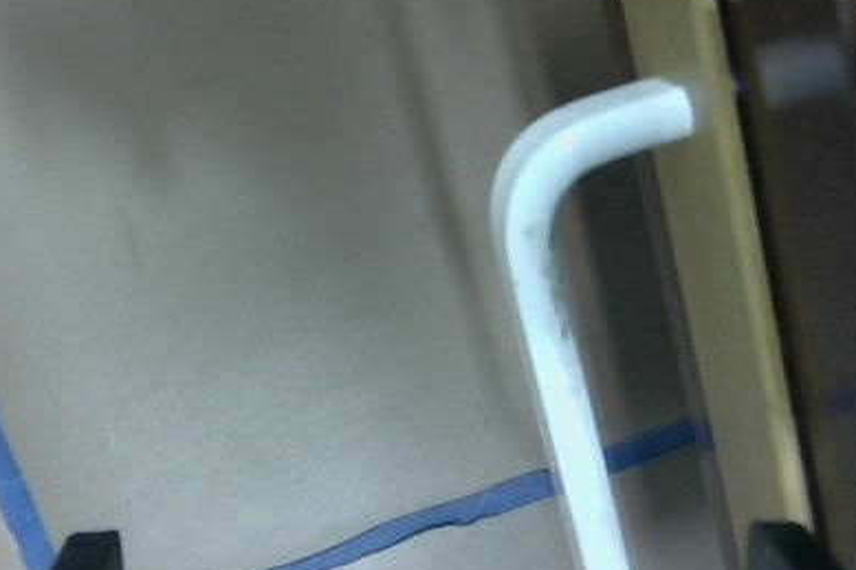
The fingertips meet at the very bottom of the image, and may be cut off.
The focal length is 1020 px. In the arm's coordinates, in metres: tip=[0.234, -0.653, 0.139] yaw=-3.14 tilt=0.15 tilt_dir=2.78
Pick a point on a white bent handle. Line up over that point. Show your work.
White bent handle: pixel (634, 117)
Spot straight below the gripper: (323, 295)
Offset right in the picture ≈ 0.030 m
Offset up in the picture ≈ 0.067 m
Picture right, in the arm's axes = (cos(yaw), sin(yaw)) = (cos(-3.14), sin(-3.14)) = (-1.000, -0.002)
Picture up, in the arm's axes = (-sin(yaw), cos(yaw)) = (0.002, -1.000)
Move = offset right * picture right + offset up * picture up = 0.030 * (-1.000, -0.002) + 0.067 * (0.002, -1.000) = (-0.030, -0.067) m
New position = tip + move = (0.234, -0.653) + (-0.030, -0.067) = (0.204, -0.720) m
Distance to move = sqrt((-0.030)^2 + (-0.067)^2) = 0.073 m
Lined up before the move (within 0.02 m)? 0.073 >= 0.02, so no
